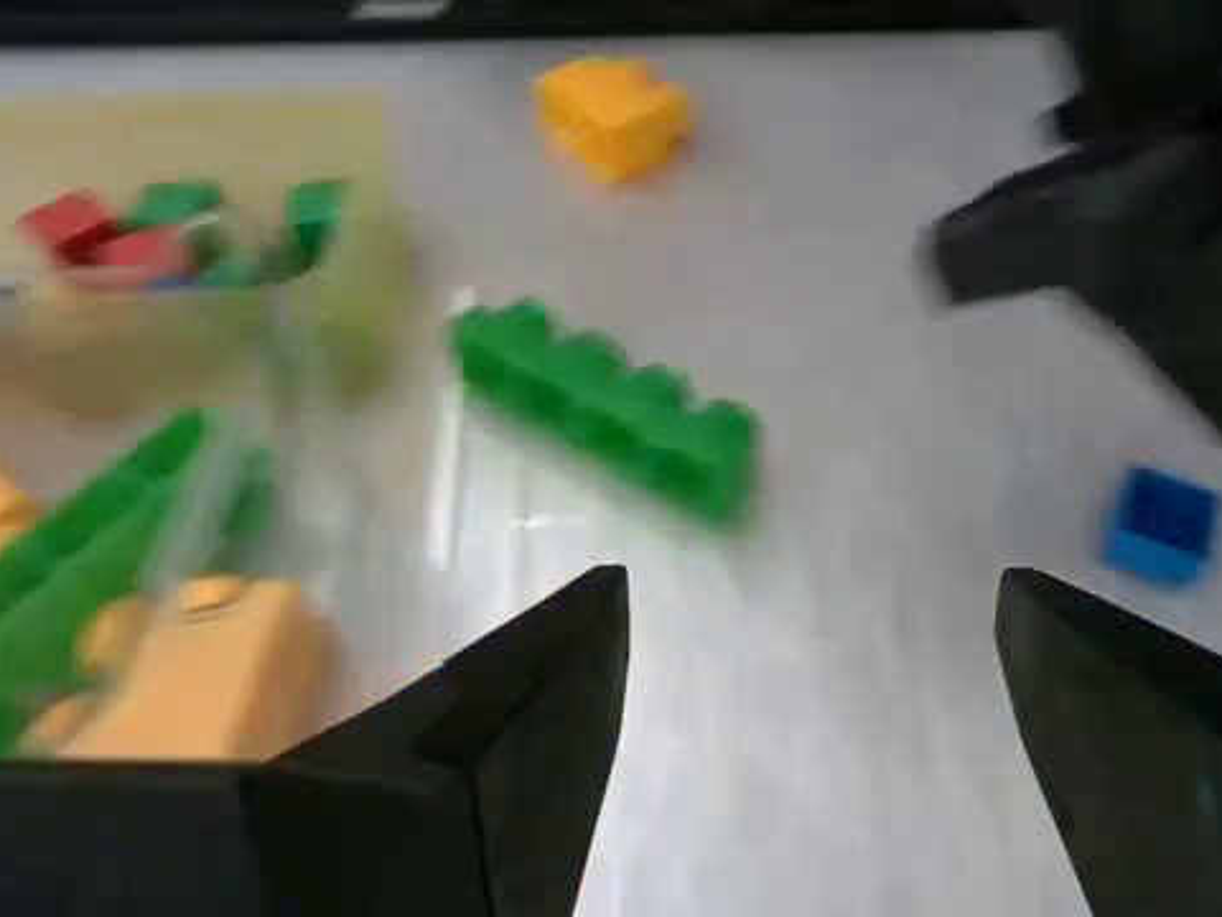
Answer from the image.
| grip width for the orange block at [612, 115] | 3 inches |
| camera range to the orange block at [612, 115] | 16 inches |
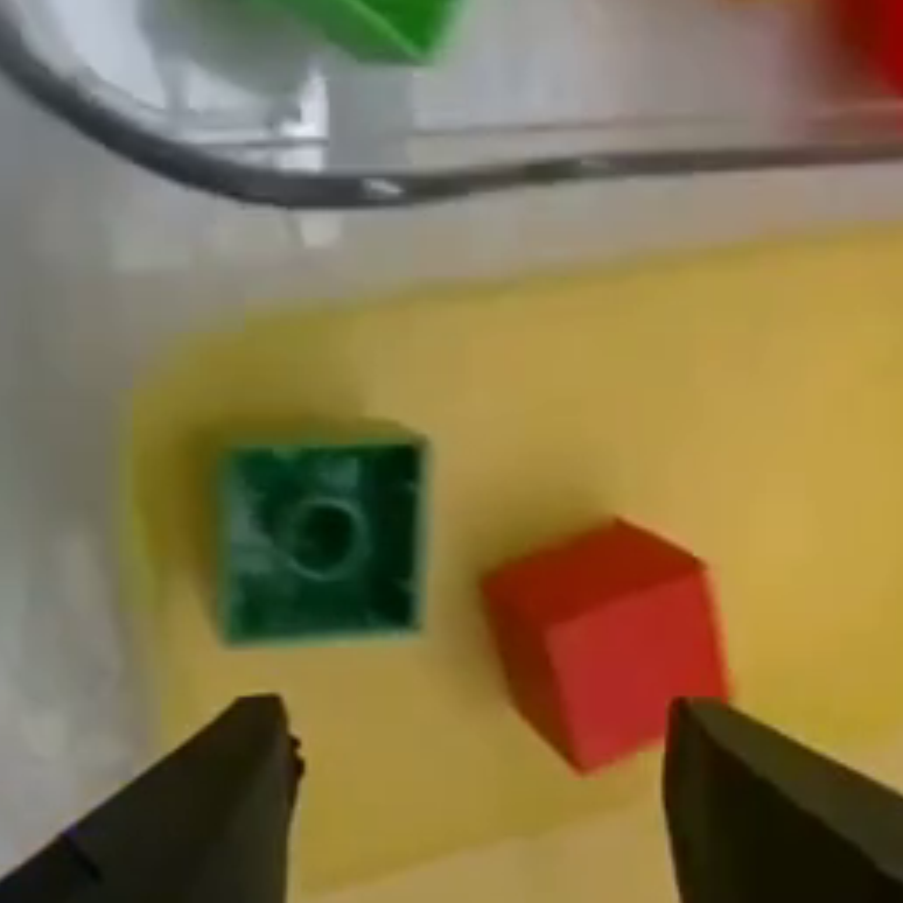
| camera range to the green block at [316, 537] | 8 inches |
